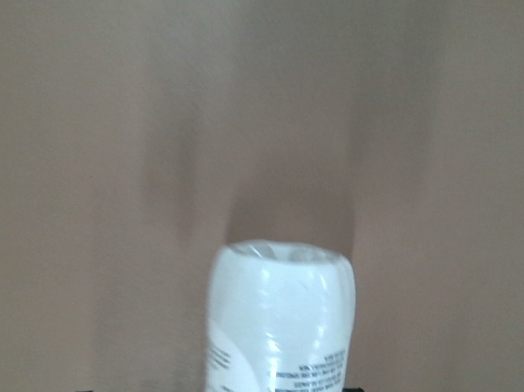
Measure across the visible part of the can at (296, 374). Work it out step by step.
Actual size ~ 7.1 cm
Endpoints: (206, 369), (346, 377)
Apparent size = sqrt((346 - 206)**2 + (377 - 369)**2) = 140 px
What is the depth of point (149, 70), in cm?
24.0
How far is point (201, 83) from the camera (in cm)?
24.0
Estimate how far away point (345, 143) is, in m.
0.244
